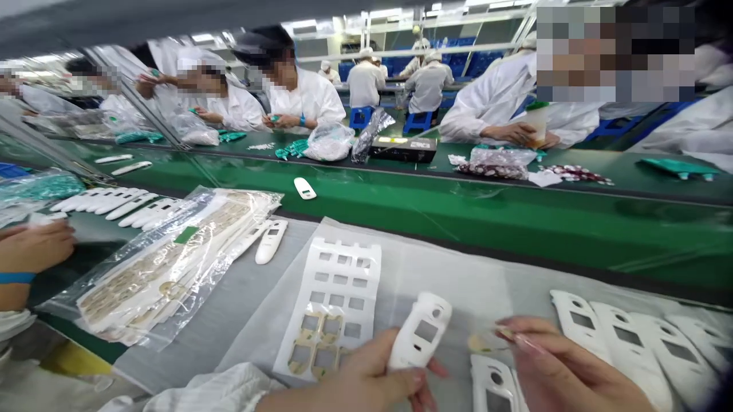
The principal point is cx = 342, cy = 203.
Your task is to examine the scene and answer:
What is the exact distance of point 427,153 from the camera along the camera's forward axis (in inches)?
25.21

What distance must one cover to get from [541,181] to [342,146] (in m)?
0.648

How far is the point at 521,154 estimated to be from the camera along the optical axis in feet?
1.707

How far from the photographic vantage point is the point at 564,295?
27.8 cm

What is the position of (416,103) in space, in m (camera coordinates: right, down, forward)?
(1.047, -1.875, 2.520)

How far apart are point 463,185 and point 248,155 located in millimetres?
905

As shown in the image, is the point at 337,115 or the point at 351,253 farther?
the point at 337,115

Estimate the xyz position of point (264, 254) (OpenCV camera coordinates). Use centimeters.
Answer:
(-16.0, 14.0, 36.6)

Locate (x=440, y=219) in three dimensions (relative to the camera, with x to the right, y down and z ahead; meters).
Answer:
(0.424, 0.093, 0.773)

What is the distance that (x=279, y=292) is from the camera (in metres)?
0.291

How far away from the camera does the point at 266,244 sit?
381mm

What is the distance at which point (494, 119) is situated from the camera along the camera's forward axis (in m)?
0.777

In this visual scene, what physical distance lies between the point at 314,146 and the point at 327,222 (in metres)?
0.424

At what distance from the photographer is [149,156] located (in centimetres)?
117.3

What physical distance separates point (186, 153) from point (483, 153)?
4.249 ft

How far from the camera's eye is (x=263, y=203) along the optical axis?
47.0 cm

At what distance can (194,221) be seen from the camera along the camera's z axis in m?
0.455

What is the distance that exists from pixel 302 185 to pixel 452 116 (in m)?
0.799

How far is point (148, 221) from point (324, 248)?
498mm
